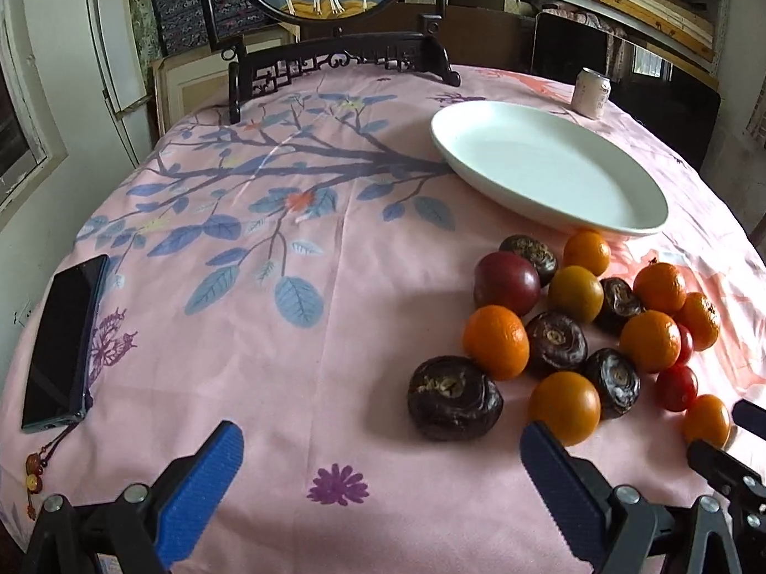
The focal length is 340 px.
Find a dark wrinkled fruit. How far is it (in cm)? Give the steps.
Position in the image: (456, 402)
Opposite edges: (407, 398), (502, 398)
Size in pixels = 502 − 407 = 95 px
True size ≈ 4.4 cm
Distance from the camera = focal length × true size / size in pixels = 340 × 4.4 / 95 = 15.7 cm
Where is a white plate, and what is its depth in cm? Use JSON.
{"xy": [545, 167], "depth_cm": 29.6}
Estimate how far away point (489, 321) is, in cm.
15.6
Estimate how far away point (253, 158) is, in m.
0.322
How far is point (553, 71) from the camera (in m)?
0.854
